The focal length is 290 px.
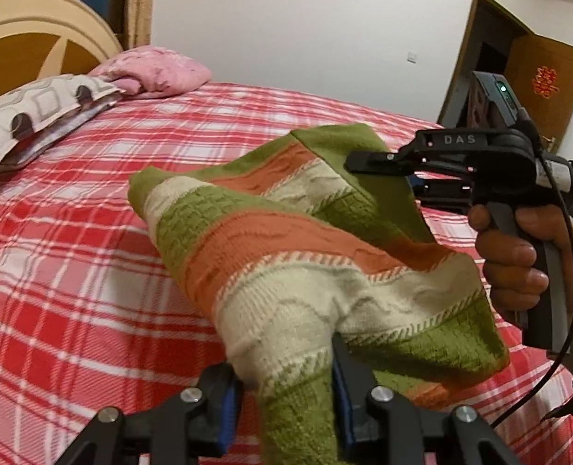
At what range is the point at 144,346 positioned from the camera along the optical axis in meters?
0.190

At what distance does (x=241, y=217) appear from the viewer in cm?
13.1

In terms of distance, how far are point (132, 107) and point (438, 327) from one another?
915 mm

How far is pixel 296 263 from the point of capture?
111 millimetres

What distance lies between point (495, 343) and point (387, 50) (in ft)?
7.909

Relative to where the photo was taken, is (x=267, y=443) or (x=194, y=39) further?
(x=194, y=39)

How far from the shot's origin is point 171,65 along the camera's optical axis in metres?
0.961

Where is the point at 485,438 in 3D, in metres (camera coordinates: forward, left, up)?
(0.045, -0.053, -0.052)

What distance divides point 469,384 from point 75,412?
0.276 m

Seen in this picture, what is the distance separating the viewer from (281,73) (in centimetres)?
189.0

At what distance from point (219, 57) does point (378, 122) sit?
1.353m

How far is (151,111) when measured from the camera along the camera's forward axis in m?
0.687

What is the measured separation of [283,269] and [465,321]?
11.5 centimetres

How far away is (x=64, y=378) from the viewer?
0.489 ft

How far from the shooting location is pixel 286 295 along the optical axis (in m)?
0.098

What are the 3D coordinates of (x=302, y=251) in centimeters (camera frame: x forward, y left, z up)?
(11.9, -0.7, -0.8)

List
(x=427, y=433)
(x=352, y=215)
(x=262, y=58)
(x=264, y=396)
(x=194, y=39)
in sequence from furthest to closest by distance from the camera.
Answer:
(x=262, y=58)
(x=194, y=39)
(x=352, y=215)
(x=264, y=396)
(x=427, y=433)

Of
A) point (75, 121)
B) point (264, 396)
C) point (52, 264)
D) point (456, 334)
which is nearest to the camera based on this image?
point (264, 396)

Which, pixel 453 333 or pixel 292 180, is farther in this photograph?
pixel 292 180

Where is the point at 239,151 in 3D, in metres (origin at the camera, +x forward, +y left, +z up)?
(0.513, 0.087, 0.153)

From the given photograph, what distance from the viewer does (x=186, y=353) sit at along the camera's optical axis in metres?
0.194

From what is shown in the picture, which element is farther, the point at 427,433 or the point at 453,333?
the point at 453,333

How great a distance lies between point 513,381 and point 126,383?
0.377 meters
